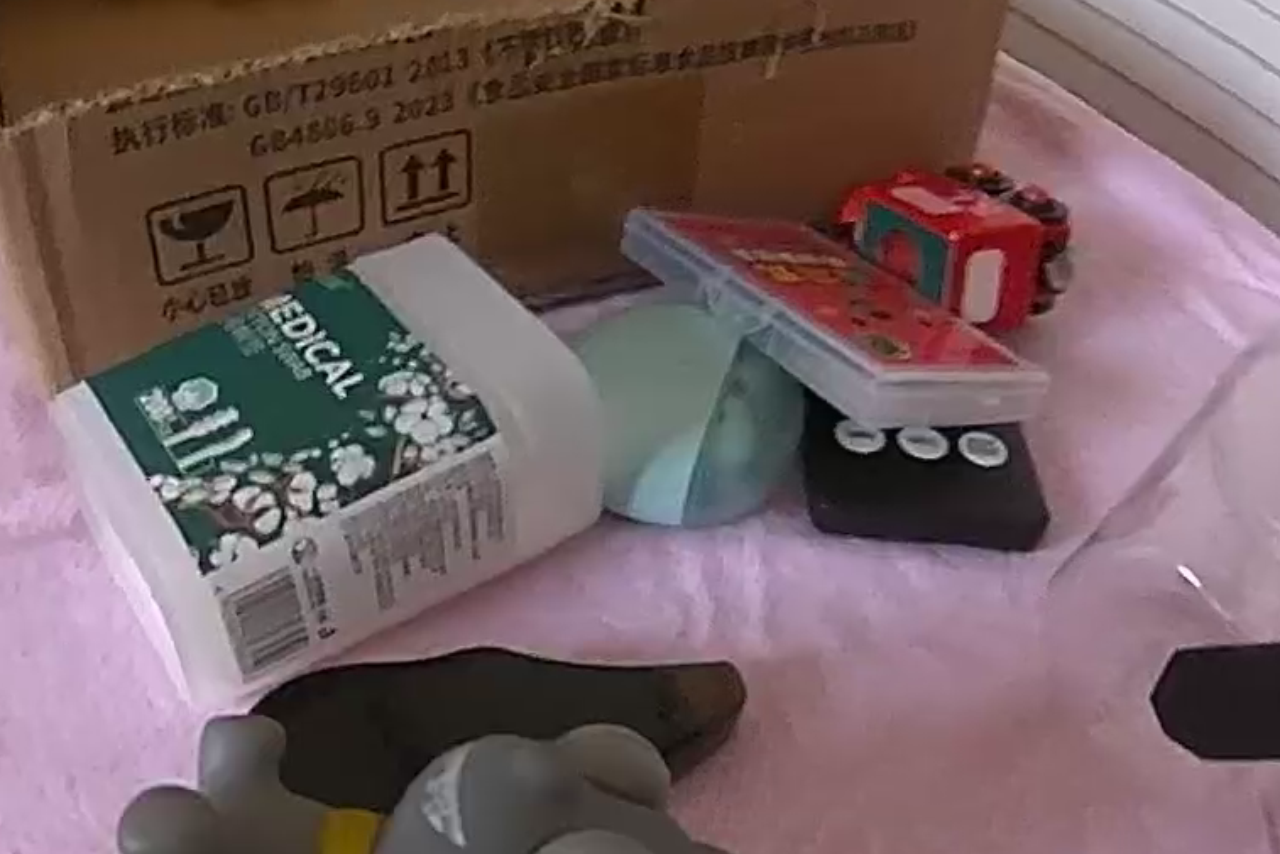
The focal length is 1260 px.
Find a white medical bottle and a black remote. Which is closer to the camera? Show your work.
White medical bottle: pixel (325, 467), depth: about 19.6 cm
Black remote: pixel (925, 484), depth: about 24.1 cm
Compare the depths: 19.6 < 24.1
Closer: white medical bottle
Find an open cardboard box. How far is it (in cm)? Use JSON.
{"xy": [477, 129], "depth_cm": 24.3}
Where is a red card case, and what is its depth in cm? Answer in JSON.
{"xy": [832, 315], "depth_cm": 23.8}
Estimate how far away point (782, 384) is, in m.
0.249
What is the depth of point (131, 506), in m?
0.194
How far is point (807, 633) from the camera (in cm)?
22.7
